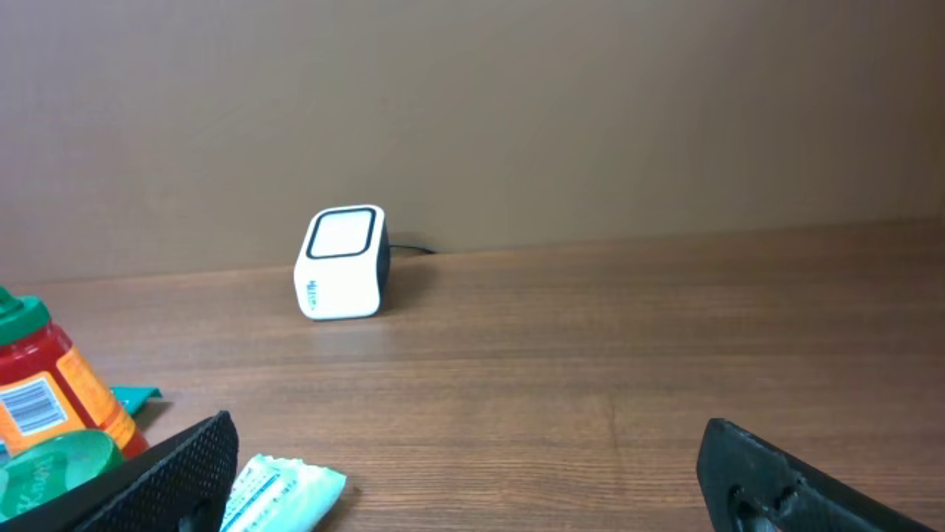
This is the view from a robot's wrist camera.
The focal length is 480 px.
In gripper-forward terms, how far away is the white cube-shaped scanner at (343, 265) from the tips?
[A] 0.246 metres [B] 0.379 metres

[B] 0.379 metres

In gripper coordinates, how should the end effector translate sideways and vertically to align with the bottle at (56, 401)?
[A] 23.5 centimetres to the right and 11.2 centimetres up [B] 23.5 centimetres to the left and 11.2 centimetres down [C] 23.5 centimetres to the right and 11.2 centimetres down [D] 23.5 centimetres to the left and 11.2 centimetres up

[B] 23.5 centimetres to the left and 11.2 centimetres down

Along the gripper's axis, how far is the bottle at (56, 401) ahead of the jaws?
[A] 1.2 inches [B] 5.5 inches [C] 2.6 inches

[B] 5.5 inches

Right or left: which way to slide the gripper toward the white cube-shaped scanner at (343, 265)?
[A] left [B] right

[A] left

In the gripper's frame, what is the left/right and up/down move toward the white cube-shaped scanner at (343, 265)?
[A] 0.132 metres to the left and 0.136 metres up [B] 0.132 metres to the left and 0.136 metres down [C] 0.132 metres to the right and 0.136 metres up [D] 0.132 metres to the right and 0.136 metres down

[B] 0.132 metres to the left and 0.136 metres down

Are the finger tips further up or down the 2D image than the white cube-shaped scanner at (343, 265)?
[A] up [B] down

[B] down

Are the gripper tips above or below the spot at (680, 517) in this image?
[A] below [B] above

[B] above

